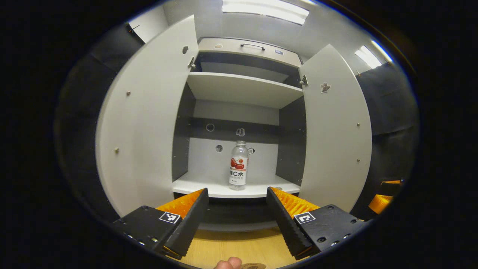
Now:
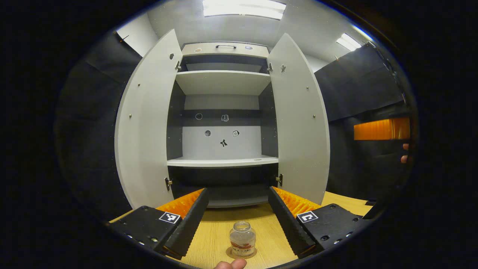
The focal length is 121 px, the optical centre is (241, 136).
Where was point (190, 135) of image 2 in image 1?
[198, 149]
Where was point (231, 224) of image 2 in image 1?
[239, 244]
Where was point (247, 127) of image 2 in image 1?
[264, 146]
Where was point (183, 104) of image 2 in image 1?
[193, 110]
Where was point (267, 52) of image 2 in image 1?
[299, 61]
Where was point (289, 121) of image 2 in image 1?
[324, 153]
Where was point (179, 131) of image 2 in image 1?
[185, 142]
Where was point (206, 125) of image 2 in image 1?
[218, 139]
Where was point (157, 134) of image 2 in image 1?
[159, 161]
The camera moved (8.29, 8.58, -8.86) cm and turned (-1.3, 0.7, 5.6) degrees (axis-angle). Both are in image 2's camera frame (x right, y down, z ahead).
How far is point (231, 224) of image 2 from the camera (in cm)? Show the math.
Match in image 1: (239, 244)
Lens distortion: too large to triangulate
Depth: about 40.2 cm
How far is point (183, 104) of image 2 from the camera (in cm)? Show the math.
Match in image 1: (193, 110)
Lens distortion: too large to triangulate
Depth: about 64.3 cm
